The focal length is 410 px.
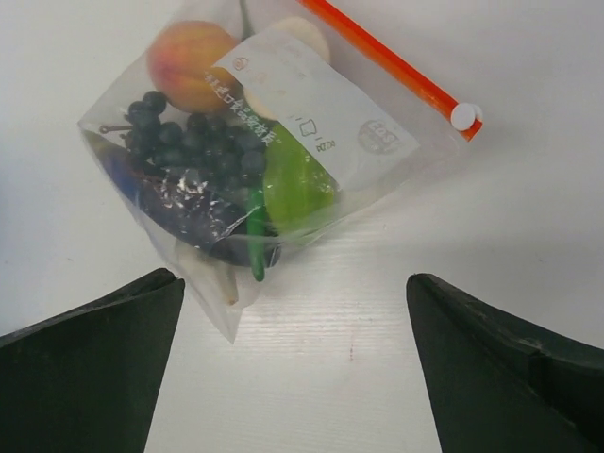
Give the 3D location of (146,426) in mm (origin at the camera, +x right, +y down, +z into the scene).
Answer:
(-44, 57, 114)

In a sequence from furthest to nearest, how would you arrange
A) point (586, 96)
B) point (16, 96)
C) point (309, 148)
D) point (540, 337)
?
point (16, 96) > point (586, 96) > point (309, 148) > point (540, 337)

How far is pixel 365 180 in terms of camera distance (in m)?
0.255

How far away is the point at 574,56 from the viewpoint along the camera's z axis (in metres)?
0.296

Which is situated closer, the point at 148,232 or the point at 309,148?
the point at 309,148

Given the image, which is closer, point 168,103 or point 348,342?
point 168,103

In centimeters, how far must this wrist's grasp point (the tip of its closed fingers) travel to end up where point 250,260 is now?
16.8

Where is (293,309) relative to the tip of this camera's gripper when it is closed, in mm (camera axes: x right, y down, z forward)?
(-5, 57, 219)

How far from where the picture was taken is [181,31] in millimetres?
307

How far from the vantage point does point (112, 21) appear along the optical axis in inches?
15.52

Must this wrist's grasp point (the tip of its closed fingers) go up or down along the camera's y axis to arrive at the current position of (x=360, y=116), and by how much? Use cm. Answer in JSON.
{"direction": "up", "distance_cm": 8.7}

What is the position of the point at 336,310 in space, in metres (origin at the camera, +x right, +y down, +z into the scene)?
(0.030, 0.074, 0.358)

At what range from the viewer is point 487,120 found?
1.033 feet

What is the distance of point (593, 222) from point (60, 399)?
0.349 m

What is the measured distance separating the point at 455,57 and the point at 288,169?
162mm

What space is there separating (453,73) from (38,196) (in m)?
0.430

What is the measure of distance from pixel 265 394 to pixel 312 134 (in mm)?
253

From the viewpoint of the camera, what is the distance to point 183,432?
410mm

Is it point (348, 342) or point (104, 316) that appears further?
point (348, 342)

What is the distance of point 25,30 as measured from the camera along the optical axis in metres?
0.422

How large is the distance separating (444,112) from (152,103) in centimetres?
21.6

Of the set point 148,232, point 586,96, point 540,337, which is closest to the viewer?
point 540,337

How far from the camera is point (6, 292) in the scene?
457mm

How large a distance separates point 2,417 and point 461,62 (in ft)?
1.132

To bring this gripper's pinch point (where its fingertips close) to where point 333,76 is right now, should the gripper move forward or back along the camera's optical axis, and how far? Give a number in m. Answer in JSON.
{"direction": "forward", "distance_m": 0.118}

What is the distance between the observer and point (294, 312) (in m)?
0.368

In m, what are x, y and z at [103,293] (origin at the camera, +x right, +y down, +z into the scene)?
(-0.207, 0.069, 0.421)
